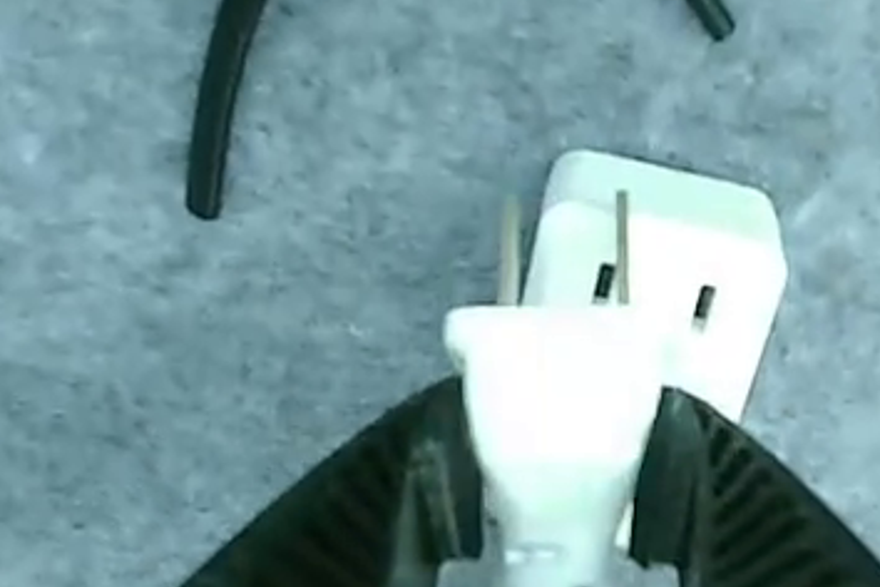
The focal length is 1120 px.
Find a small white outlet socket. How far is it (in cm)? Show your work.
Pixel: (679, 249)
Opposite edges: (535, 236), (774, 313)
Span in pixels = sqrt((774 - 535)^2 + (313 - 236)^2) = 251 px
Physical span ≈ 3.0 cm
Distance from the camera = focal length * physical span / span in pixels = 1120 * 3.0 / 251 = 13.4 cm
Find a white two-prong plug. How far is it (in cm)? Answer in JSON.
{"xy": [548, 366], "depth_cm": 12.0}
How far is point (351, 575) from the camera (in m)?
0.096
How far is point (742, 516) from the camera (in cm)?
10.5
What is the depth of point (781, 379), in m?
0.156
